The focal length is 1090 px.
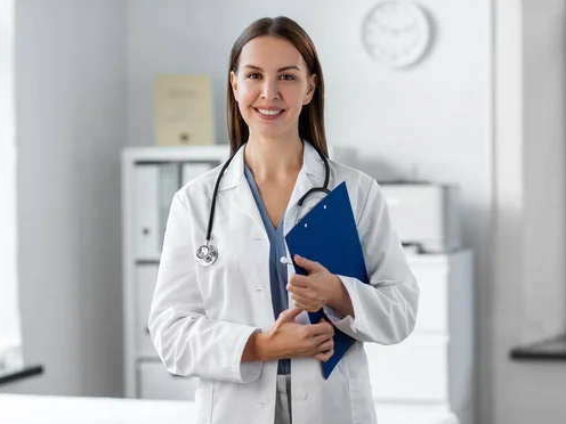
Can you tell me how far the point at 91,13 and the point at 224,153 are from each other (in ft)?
3.00

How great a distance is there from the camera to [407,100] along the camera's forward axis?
16.0 feet

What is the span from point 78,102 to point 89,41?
0.97 ft

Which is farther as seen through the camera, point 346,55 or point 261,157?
point 346,55

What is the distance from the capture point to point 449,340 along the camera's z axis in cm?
419

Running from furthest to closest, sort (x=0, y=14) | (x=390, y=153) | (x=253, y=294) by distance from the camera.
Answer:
(x=390, y=153) > (x=0, y=14) > (x=253, y=294)

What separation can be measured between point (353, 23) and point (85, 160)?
4.43ft

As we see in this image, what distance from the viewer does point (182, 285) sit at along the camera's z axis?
1541 millimetres

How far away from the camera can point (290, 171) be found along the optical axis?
5.19 feet

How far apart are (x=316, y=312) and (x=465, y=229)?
3.41m

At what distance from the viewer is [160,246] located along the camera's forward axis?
15.3 feet

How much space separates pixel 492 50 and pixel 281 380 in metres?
3.44

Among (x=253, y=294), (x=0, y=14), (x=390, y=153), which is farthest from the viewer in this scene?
(x=390, y=153)

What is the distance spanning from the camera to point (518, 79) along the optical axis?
4.67 meters

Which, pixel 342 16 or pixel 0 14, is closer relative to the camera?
pixel 0 14

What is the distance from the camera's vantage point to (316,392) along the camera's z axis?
1.50 meters

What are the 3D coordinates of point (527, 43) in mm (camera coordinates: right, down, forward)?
(1054, -725, 4707)

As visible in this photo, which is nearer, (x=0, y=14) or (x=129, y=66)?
(x=0, y=14)

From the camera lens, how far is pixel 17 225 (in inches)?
162

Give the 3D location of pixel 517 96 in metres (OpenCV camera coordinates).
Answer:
(1.00, -0.49, 4.67)

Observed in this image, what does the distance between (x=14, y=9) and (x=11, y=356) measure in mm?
1310

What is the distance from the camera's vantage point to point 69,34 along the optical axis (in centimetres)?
461

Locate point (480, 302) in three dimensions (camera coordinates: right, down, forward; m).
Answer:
(0.87, 0.40, 4.78)
